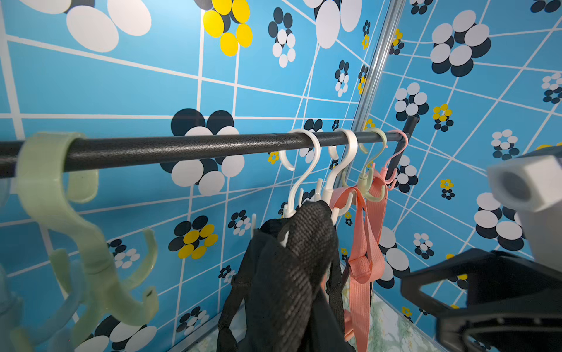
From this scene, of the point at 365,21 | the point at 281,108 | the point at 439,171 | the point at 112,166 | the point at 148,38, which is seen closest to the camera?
the point at 112,166

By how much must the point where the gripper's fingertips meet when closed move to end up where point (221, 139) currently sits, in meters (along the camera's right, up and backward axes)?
(-0.052, 0.069, -0.054)

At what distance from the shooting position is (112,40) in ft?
0.782

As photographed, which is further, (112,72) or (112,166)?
(112,72)

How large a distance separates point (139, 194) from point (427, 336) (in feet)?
3.133

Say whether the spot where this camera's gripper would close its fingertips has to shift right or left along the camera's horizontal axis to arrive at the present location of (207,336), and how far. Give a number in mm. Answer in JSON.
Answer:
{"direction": "left", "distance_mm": 26}

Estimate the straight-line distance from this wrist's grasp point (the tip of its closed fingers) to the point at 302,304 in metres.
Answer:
0.027

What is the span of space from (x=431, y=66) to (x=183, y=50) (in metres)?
0.657

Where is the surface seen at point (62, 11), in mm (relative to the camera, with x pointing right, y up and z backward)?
(-240, 150, -206)

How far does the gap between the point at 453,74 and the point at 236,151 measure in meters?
0.677

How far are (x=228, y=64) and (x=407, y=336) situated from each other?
885 mm

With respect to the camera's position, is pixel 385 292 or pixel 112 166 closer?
pixel 112 166

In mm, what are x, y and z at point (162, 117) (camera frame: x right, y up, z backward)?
(-200, 71, -307)

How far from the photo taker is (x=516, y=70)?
470 millimetres

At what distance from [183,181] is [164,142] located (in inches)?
10.93

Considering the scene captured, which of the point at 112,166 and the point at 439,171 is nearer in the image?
the point at 112,166

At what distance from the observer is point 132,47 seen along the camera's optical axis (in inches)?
9.97

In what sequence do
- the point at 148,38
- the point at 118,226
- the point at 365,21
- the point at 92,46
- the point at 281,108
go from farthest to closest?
the point at 365,21 → the point at 281,108 → the point at 118,226 → the point at 148,38 → the point at 92,46

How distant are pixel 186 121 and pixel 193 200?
0.154 m

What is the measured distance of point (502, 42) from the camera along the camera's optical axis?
47.8 centimetres

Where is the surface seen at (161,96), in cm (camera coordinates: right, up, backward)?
(-19.5, 9.7, -29.5)

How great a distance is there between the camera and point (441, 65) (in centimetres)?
56.7

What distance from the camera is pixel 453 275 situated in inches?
6.25

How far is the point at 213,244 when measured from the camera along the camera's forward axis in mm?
487

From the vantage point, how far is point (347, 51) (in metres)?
0.564

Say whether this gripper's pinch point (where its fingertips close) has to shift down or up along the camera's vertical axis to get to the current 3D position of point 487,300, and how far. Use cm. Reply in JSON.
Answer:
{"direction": "down", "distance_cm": 5.0}

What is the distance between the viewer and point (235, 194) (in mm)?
477
